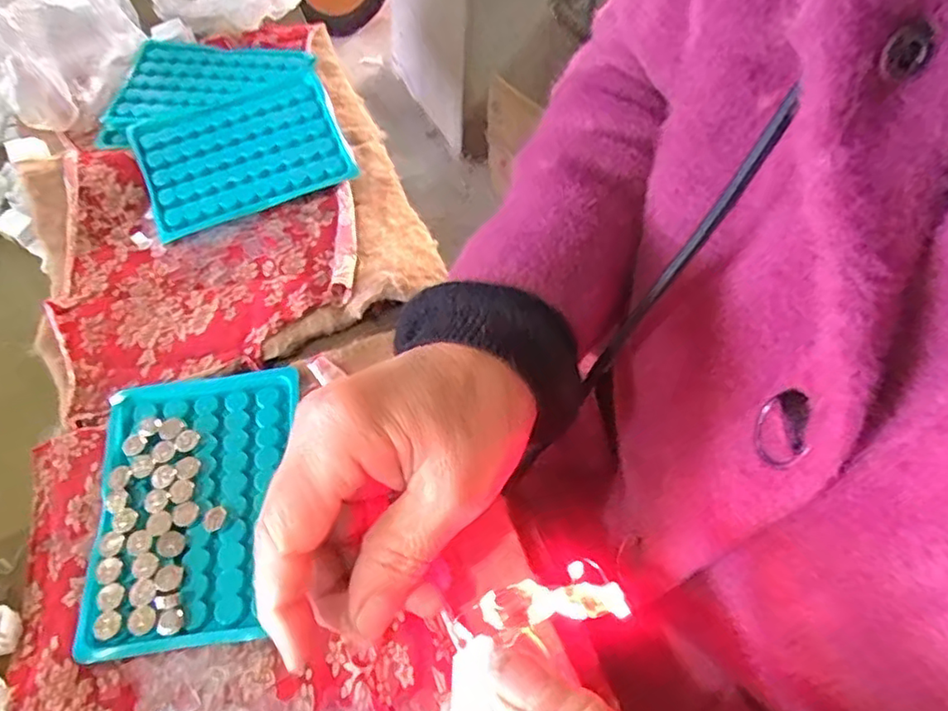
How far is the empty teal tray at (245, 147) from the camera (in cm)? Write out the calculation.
Edge pixels: (146, 189), (337, 125)
Real size ≈ 13.2 cm
Size in the image = √((337 - 146)² + (189 - 125)²) = 201 px
Focal length ≈ 620 px
Depth = focal length × real size / size in the image = 620 × 13.2 / 201 = 40.7 cm
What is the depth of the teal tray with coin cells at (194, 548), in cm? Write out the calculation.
Edge pixels: (293, 367), (77, 661)
Real size ≈ 17.0 cm
Size in the image = √((293 - 77)² + (661 - 367)²) = 365 px
Depth = focal length × real size / size in the image = 620 × 17.0 / 365 = 28.9 cm
